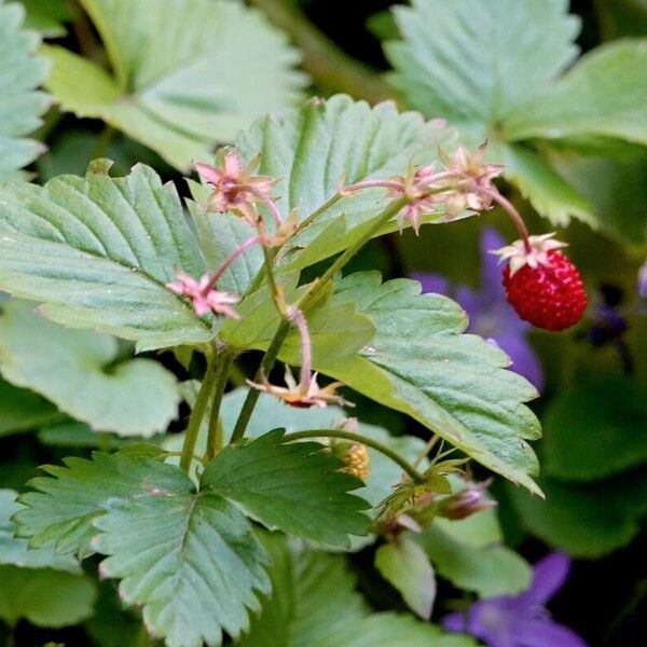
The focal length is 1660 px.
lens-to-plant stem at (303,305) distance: 22.3 centimetres
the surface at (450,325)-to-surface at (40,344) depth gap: 9.8 centimetres
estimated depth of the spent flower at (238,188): 22.2 centimetres
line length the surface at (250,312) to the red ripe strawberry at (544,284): 4.6 centimetres
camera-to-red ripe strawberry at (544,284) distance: 24.3 centimetres
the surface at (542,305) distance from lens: 24.3 centimetres
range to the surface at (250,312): 22.3 centimetres
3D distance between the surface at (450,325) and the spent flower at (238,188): 3.6 centimetres
